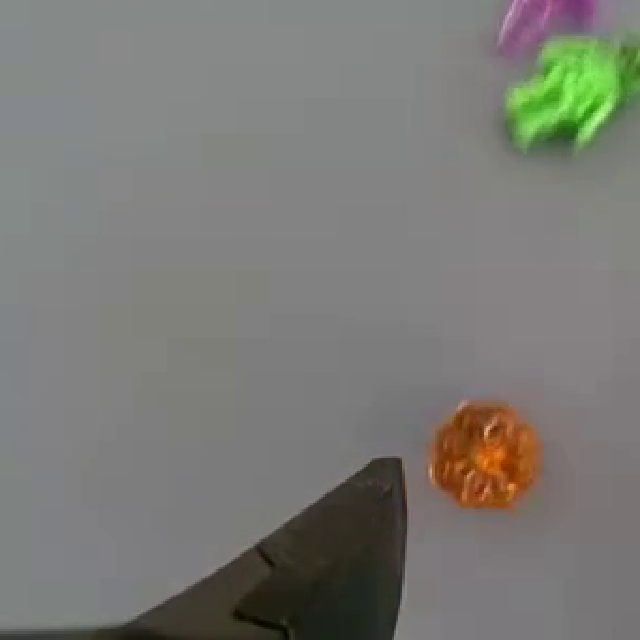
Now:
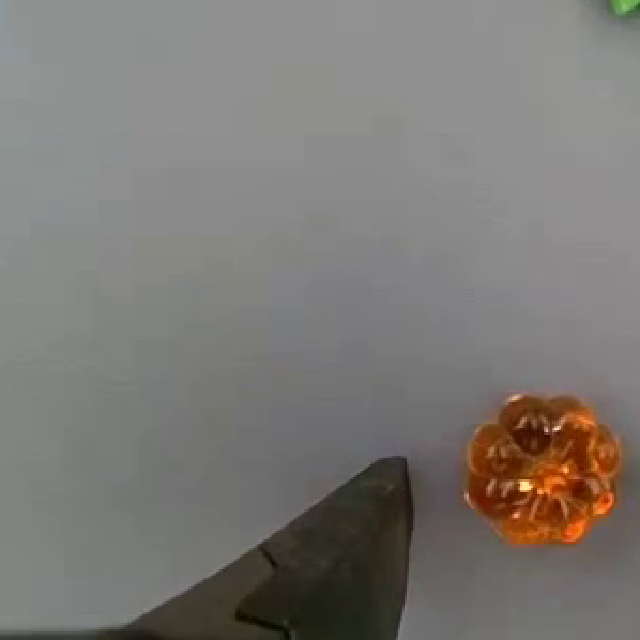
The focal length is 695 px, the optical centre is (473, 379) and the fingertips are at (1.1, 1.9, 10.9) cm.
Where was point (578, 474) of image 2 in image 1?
[509, 457]
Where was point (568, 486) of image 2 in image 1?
[502, 467]
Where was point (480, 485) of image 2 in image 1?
[440, 467]
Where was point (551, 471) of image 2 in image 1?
[489, 456]
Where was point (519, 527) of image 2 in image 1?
[469, 497]
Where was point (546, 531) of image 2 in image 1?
[489, 500]
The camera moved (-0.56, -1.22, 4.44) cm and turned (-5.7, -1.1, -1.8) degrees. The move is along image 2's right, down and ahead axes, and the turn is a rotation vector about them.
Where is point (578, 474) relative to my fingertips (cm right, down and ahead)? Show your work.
In image 1: (509, 457)
Lens distortion: small
Corrected for the turn = (509, 457) rotated by (5.7, 1.1, 1.8) degrees = (521, 389)
Parallax in y = 389 - 474 = -85 px
Pixels from centre = 389 - 379 = 10 px
Depth = (focal length * move down - pixels from centre * move ahead) / parallax = (695 * (-1.22) - 10 * 4.44) / (-85) = (-847.9 - 44.4) / (-85) = -892.3 / (-85) = 10.5 cm
Right of the camera = (x - centre x) * depth / focal length = (578 - 473) * 10.5 / 695 = 1.6 cm
Down from the camera = (y - centre y) * depth / focal length = (474 - 379) * 10.5 / 695 = 1.4 cm
From the fingertips = (right, down, depth) - fingertips = (1.6, 1.4, 10.5) - (1.1, 1.9, 10.9) = (0.5, -0.5, -0.4) cm
Would closing now pinch that exact spot? yes
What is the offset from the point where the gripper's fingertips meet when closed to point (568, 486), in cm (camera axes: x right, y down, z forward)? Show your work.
In image 1: (502, 467)
Lens distortion: small
Corrected for the turn = (502, 467) rotated by (5.7, 1.1, 1.8) degrees = (513, 399)
Parallax in y = 399 - 486 = -87 px
Pixels from centre = 399 - 379 = 20 px
Depth = (focal length * move down - pixels from centre * move ahead) / parallax = (695 * (-1.22) - 20 * 4.44) / (-87) = (-847.9 - 88.8) / (-87) = -936.7 / (-87) = 10.8 cm
Right of the camera = (x - centre x) * depth / focal length = (568 - 473) * 10.8 / 695 = 1.5 cm
Down from the camera = (y - centre y) * depth / focal length = (486 - 379) * 10.8 / 695 = 1.7 cm
From the fingertips = (right, down, depth) - fingertips = (1.5, 1.7, 10.8) - (1.1, 1.9, 10.9) = (0.4, -0.2, -0.1) cm
Would closing now pinch that exact spot? yes
